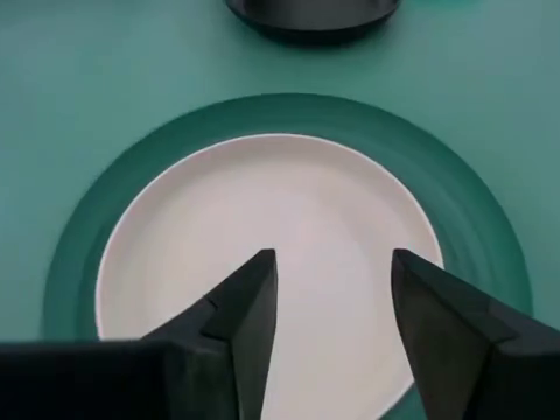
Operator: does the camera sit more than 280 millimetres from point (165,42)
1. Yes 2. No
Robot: 1
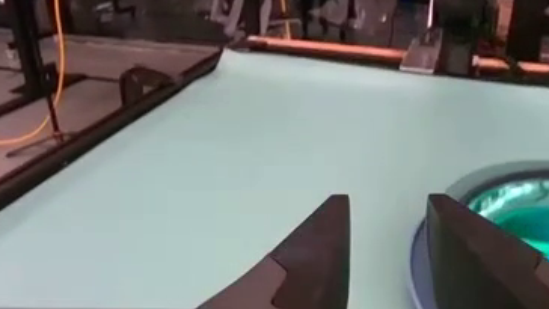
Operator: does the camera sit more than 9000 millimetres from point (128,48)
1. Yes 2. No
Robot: 2
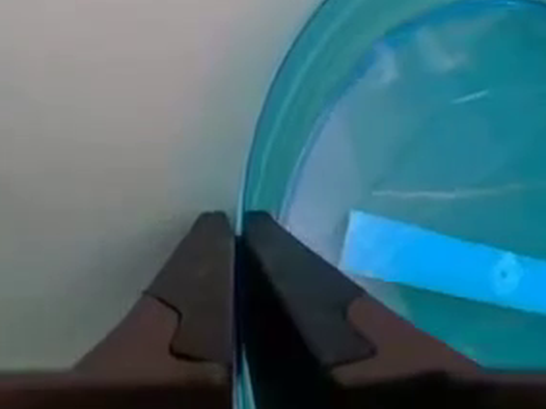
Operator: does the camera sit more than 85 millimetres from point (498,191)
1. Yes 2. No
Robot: 1
